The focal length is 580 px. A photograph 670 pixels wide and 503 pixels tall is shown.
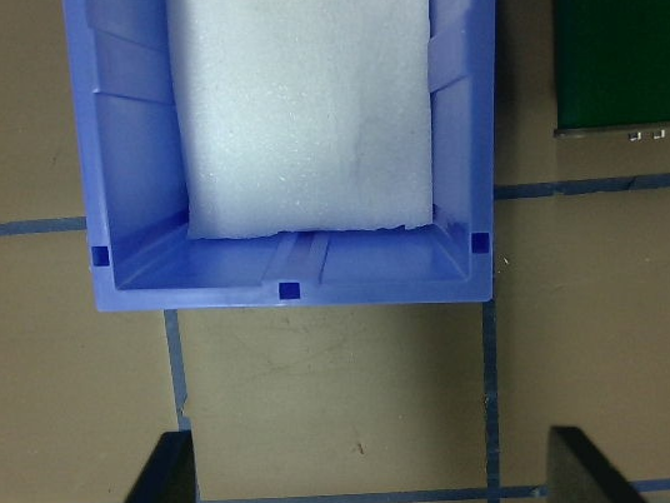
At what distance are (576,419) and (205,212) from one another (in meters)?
0.32

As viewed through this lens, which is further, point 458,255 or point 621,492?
point 458,255

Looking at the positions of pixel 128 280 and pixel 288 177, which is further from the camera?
pixel 288 177

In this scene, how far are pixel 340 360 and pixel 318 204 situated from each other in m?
0.13

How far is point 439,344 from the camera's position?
44.3 centimetres

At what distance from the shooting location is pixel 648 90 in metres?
0.33

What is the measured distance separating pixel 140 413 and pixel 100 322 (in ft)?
0.26

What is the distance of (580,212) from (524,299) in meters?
0.07

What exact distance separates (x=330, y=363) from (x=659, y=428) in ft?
0.85

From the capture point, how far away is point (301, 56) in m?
0.37

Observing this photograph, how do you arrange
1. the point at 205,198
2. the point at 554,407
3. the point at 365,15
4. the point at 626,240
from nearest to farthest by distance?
the point at 365,15, the point at 205,198, the point at 626,240, the point at 554,407

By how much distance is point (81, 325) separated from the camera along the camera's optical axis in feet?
1.46

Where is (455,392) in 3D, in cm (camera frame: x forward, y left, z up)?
(45.1, -9.3, -10.8)

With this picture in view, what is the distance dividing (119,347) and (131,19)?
0.811 ft

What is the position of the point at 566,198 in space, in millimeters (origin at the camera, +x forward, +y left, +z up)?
(418, -166, 38)

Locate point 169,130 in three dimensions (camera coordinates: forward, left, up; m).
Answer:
(0.375, 0.108, 0.079)

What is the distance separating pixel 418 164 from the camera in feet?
1.25

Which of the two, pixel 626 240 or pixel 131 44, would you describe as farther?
pixel 626 240

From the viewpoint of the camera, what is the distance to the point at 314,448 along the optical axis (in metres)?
0.46

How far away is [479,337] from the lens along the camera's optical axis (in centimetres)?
44.2

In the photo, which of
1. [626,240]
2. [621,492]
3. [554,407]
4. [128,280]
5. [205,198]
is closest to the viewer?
[621,492]

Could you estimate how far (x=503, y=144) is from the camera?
411 millimetres

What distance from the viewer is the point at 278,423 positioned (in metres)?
0.46
